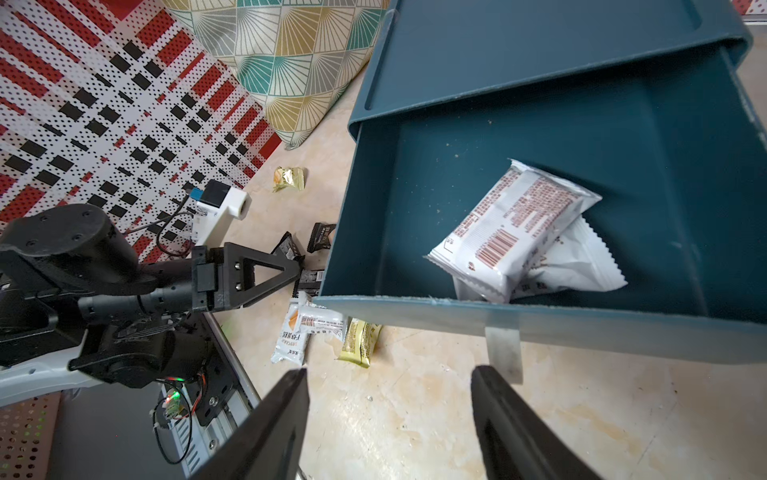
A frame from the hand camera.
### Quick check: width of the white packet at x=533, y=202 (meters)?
~0.043 metres.

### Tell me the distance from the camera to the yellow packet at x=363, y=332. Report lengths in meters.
~0.331 metres.

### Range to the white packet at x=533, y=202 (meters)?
~0.148 metres.

